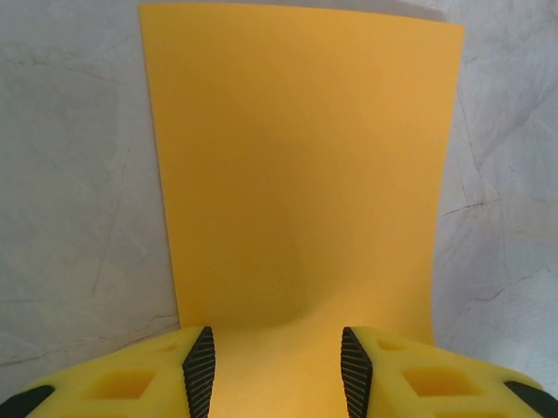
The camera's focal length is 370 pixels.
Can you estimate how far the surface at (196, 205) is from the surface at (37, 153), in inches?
1.3 in
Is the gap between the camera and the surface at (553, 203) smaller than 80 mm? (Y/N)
N
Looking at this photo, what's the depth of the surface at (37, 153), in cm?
6.9 cm
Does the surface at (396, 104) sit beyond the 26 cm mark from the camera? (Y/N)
N
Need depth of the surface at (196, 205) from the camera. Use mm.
88 mm
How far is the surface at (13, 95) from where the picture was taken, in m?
0.065 m
